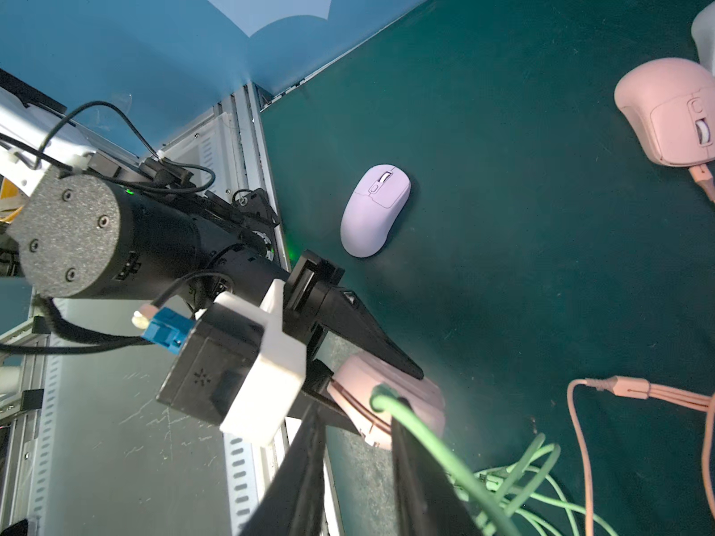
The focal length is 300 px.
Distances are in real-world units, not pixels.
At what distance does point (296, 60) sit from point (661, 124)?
50.3cm

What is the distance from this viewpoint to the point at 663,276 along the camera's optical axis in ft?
0.873

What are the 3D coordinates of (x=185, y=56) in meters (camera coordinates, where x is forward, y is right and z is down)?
(0.458, -0.276, -0.315)

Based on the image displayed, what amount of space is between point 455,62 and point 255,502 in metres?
0.558

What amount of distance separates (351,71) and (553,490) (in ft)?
1.718

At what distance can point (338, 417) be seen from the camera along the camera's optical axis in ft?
0.565

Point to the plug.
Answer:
(378, 395)

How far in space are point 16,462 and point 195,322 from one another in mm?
694

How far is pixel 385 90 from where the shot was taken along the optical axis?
0.423 meters

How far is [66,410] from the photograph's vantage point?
0.496m

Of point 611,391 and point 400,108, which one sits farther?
point 400,108

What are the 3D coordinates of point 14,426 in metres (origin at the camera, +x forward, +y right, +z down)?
(0.531, -0.605, 0.260)

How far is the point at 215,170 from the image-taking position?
19.69 inches

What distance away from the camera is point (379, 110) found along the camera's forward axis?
0.418 metres

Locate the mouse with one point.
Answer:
(431,402)

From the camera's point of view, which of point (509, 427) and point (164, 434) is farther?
point (164, 434)

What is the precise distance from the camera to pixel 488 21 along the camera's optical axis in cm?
38.9

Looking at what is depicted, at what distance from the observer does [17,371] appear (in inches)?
22.15

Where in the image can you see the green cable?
(455, 463)

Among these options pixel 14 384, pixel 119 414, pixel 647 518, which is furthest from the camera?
pixel 14 384
